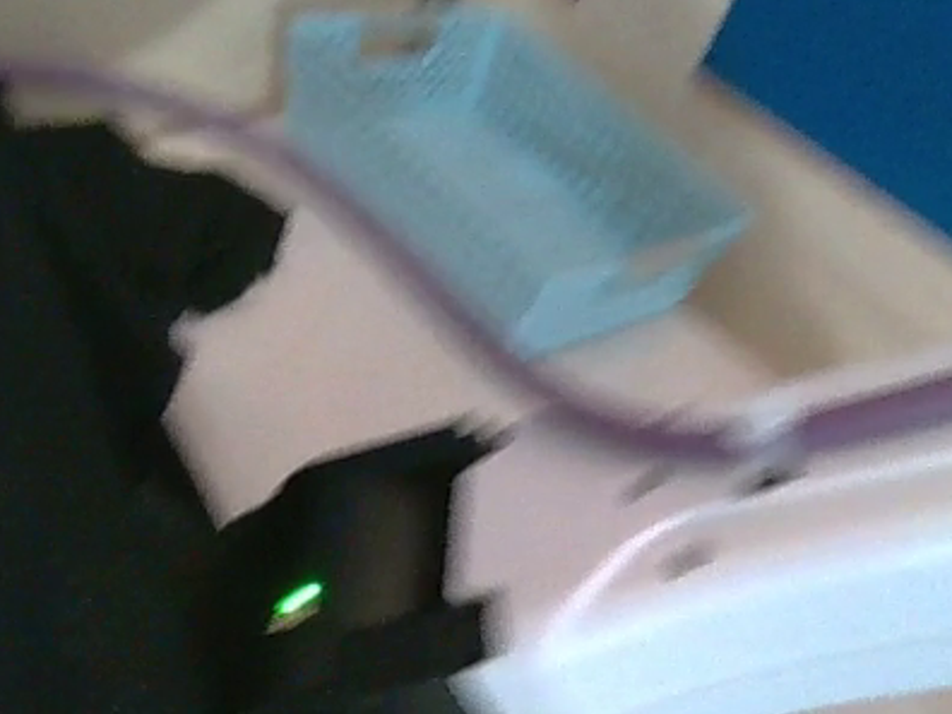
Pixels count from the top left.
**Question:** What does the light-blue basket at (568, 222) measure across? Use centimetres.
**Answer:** 32 centimetres

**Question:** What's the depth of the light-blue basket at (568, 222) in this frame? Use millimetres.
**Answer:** 737 millimetres

